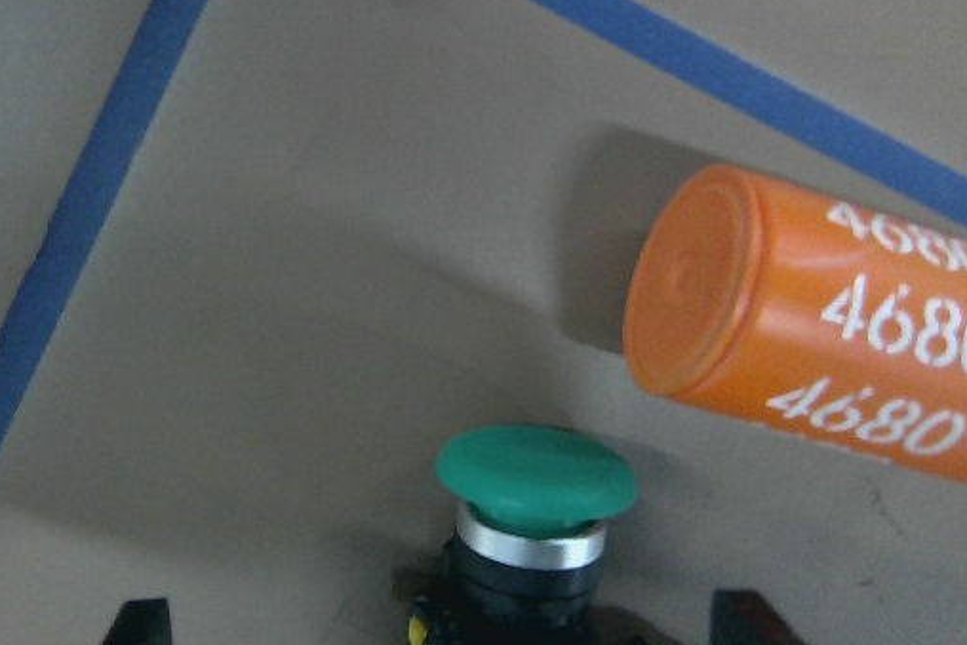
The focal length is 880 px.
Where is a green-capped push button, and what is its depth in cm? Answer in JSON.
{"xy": [535, 484], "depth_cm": 16.1}
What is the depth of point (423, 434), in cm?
19.2
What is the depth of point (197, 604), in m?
0.192
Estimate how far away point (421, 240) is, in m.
0.187
